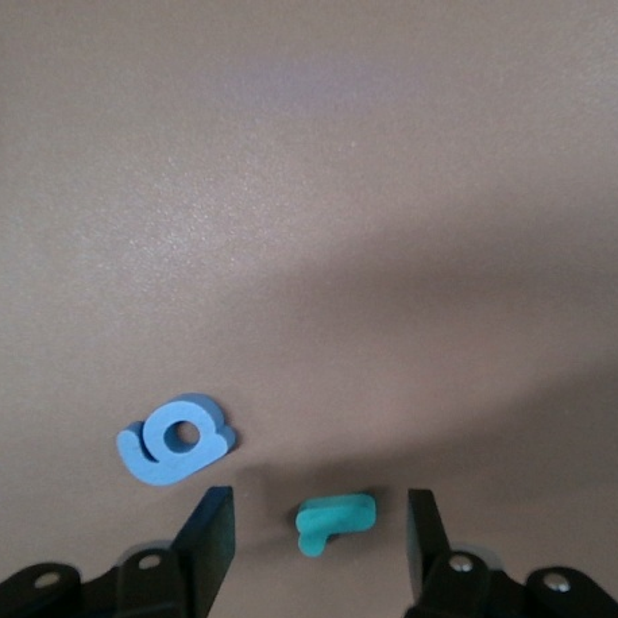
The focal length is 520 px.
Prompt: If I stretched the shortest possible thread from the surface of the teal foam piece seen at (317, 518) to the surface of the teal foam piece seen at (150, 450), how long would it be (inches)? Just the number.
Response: 1.2

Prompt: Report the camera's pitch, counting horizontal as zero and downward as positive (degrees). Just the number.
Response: 81

